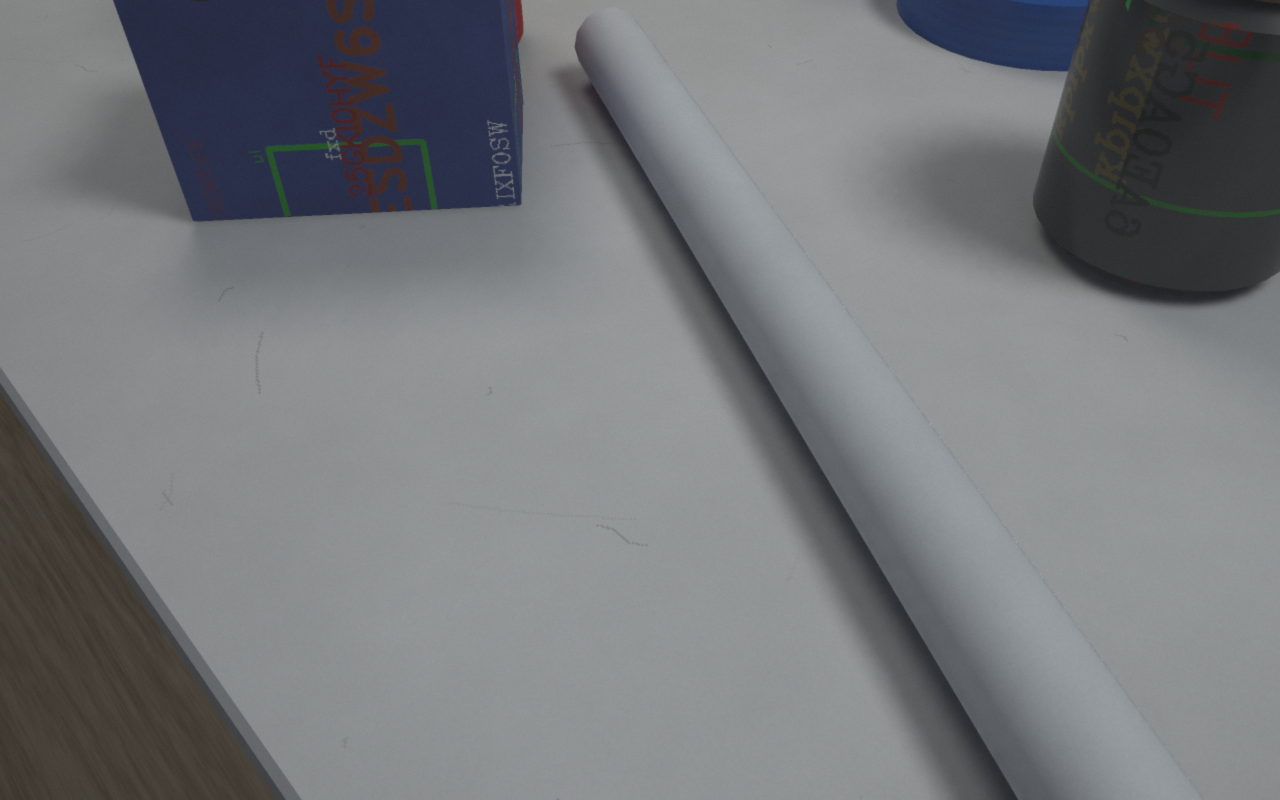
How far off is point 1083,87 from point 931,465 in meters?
0.127

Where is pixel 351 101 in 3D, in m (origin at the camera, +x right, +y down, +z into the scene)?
(-0.081, -0.084, 0.296)

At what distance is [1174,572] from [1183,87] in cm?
11.4

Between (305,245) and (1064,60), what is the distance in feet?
0.896

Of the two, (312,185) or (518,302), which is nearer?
(518,302)

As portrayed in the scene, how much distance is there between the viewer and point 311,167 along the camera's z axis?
0.309m

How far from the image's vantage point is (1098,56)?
264 millimetres

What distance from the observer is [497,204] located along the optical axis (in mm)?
322

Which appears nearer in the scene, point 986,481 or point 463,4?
point 986,481

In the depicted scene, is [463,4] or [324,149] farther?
[324,149]

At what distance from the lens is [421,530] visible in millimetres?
231

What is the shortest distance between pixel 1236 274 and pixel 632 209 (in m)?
0.167

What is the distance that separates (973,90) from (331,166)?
8.77 inches

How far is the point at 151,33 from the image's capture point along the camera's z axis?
10.96 inches

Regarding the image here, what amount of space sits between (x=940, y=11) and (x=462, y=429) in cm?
25.7

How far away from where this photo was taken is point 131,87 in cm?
38.3

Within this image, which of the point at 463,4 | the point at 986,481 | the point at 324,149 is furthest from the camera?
the point at 324,149

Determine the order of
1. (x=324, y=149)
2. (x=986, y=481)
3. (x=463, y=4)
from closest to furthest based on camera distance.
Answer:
1. (x=986, y=481)
2. (x=463, y=4)
3. (x=324, y=149)

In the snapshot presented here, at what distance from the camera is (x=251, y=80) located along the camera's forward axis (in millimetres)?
289

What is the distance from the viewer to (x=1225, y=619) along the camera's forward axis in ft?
0.694

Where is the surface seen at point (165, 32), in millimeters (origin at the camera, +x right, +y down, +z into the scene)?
(-126, -97, 278)

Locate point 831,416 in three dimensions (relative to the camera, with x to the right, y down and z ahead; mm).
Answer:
(41, 4, 225)

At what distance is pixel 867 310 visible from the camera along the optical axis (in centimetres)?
28.5
